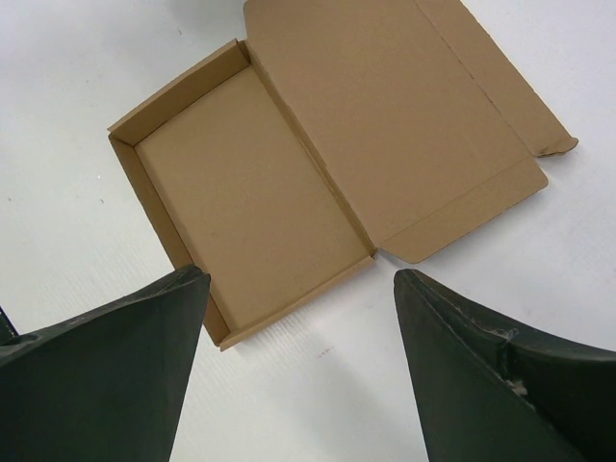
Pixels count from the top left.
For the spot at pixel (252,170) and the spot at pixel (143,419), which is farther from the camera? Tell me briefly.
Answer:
the spot at pixel (252,170)
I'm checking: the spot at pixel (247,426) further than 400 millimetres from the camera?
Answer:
No.
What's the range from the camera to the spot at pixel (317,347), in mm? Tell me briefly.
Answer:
Roughly 292 millimetres from the viewpoint.
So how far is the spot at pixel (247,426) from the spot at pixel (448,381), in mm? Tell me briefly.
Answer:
They're about 248 millimetres apart.
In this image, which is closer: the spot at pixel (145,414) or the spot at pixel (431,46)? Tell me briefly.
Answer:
The spot at pixel (145,414), it seems.
